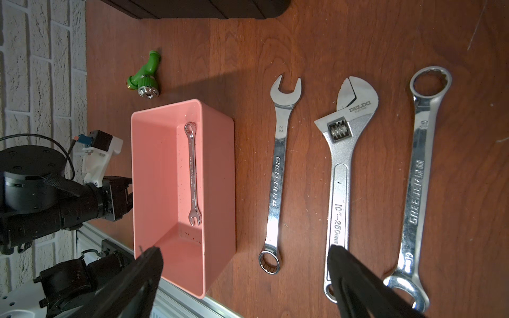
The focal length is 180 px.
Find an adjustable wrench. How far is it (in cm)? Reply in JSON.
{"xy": [342, 126], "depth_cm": 20.0}
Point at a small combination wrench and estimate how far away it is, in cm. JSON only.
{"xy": [189, 128], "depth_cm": 33.3}
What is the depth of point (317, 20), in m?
0.22
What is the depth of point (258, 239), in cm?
27.0
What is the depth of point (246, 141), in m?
0.28
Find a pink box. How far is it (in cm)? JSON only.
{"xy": [189, 267], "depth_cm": 27.3}
